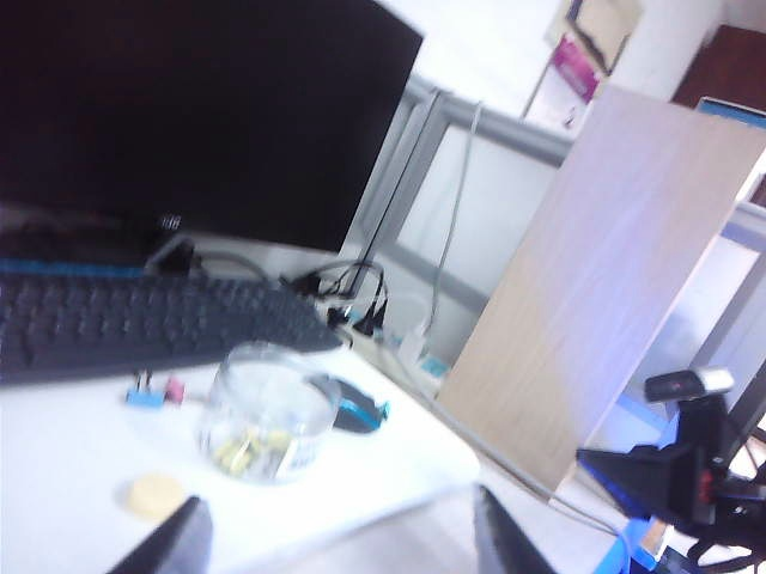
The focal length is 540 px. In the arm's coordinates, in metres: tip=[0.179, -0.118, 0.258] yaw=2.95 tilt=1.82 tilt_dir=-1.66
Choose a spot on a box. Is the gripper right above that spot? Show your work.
Box: pixel (266, 413)
Going straight down, the gripper lands: below the image
Offset right in the image ≈ -0.028 m
Offset up in the image ≈ 0.272 m
Image right, in the arm's axes = (cos(yaw), sin(yaw)) = (cos(2.95), sin(2.95)) = (-0.982, 0.190)
Image up, in the arm's axes = (-sin(yaw), cos(yaw)) = (-0.190, -0.982)
Move = offset right * image right + offset up * image up = -0.028 * (-0.982, 0.190) + 0.272 * (-0.190, -0.982) = (-0.024, -0.272) m
Goal = tip + move = (0.179, -0.118) + (-0.024, -0.272) = (0.155, -0.390) m
Distance to move = sqrt((-0.024)^2 + (-0.272)^2) = 0.273 m
Lined up (within 0.02 m)? 0.273 >= 0.02, so no
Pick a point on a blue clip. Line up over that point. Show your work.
Blue clip: pixel (145, 397)
Going straight down, the gripper lands: below the image
Offset right in the image ≈ -0.121 m
Offset up in the image ≈ 0.312 m
Image right, in the arm's axes = (cos(yaw), sin(yaw)) = (cos(2.95), sin(2.95)) = (-0.982, 0.190)
Image up, in the arm's axes = (-sin(yaw), cos(yaw)) = (-0.190, -0.982)
Move = offset right * image right + offset up * image up = -0.121 * (-0.982, 0.190) + 0.312 * (-0.190, -0.982) = (0.060, -0.329) m
Goal = tip + move = (0.179, -0.118) + (0.060, -0.329) = (0.239, -0.447) m
Distance to move = sqrt(0.060^2 + (-0.329)^2) = 0.334 m
Lined up to begin with (within 0.02 m)? 0.334 >= 0.02, so no
